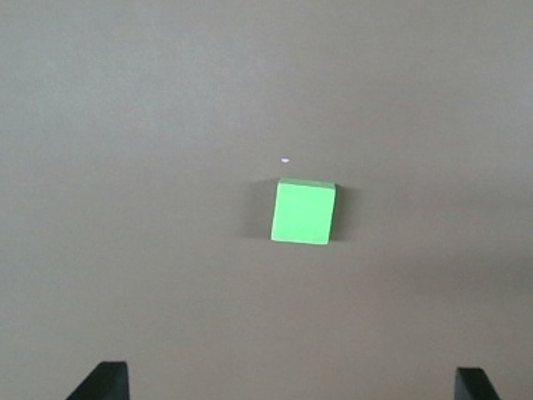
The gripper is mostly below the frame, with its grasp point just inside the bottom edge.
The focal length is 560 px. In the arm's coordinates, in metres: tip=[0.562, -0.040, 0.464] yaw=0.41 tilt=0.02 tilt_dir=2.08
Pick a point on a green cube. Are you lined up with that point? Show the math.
Green cube: at (302, 210)
Where the gripper would land: (319, 219)
Error right in the picture ≈ -0.017 m
Error up in the picture ≈ 0.011 m
Picture right, in the arm's axes = (cos(yaw), sin(yaw)) = (cos(0.41), sin(0.41)) = (0.917, 0.399)
Picture up, in the arm's axes = (-sin(yaw), cos(yaw)) = (-0.399, 0.917)
Move = error right * picture right + error up * picture up = -0.017 * (0.917, 0.399) + 0.011 * (-0.399, 0.917) = (-0.020, 0.003) m
New position = tip + move = (0.562, -0.040) + (-0.020, 0.003) = (0.542, -0.037) m
Distance to move = sqrt((-0.020)^2 + 0.003^2) = 0.02022 m
Lined up (within 0.02 m)? 0.02022 >= 0.02, so no
